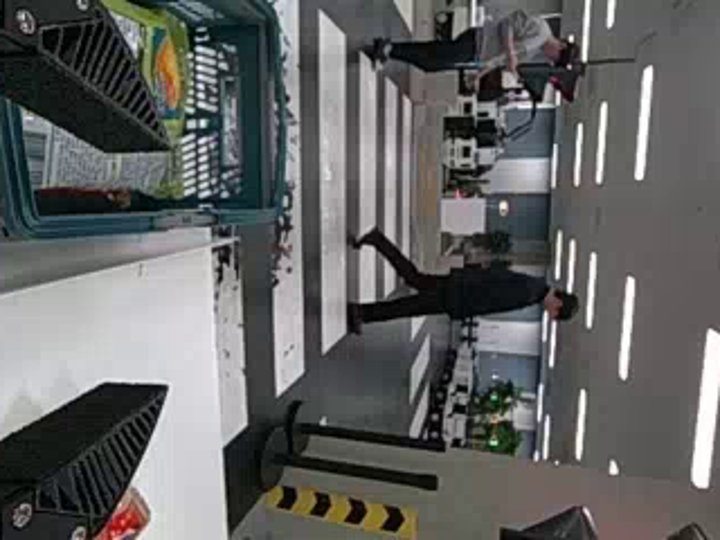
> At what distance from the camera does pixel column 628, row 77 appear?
~21.2 ft.
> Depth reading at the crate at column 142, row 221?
~1.0 ft.
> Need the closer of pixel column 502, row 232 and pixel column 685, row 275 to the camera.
Pixel column 685, row 275.
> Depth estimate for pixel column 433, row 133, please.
~24.1 ft.
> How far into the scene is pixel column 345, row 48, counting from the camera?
~11.7 ft.
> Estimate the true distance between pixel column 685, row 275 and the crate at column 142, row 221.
~16.4 ft.
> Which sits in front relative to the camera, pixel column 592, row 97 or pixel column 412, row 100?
Pixel column 412, row 100.
